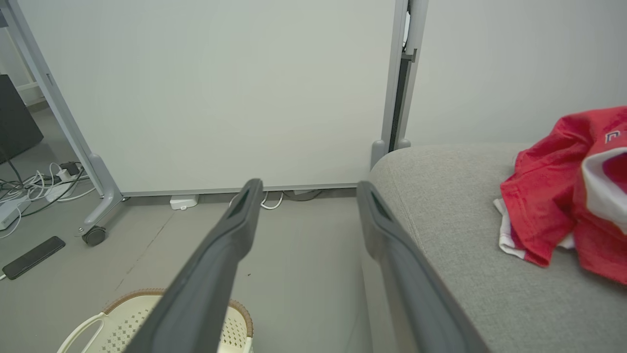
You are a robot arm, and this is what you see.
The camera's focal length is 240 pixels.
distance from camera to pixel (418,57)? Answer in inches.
24.0 inches
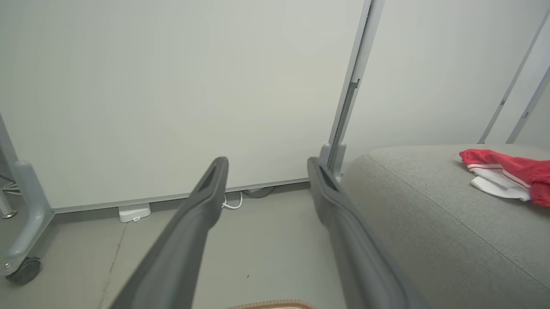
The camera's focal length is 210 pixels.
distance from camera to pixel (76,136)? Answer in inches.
20.5 inches
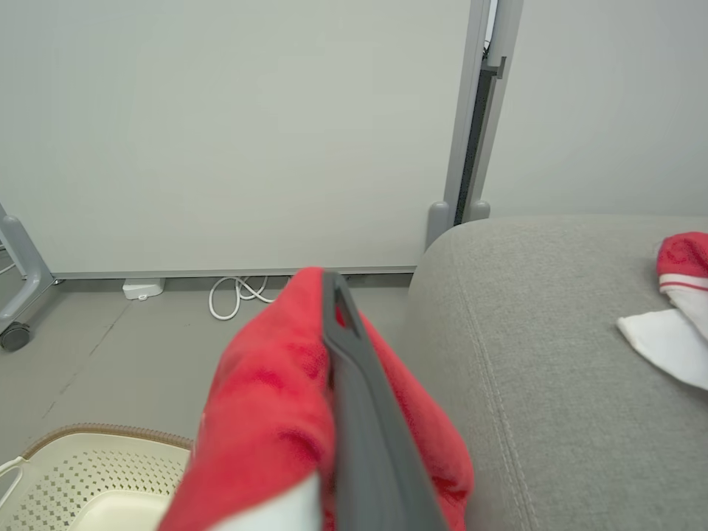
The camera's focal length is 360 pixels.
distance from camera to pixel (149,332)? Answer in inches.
29.6 inches
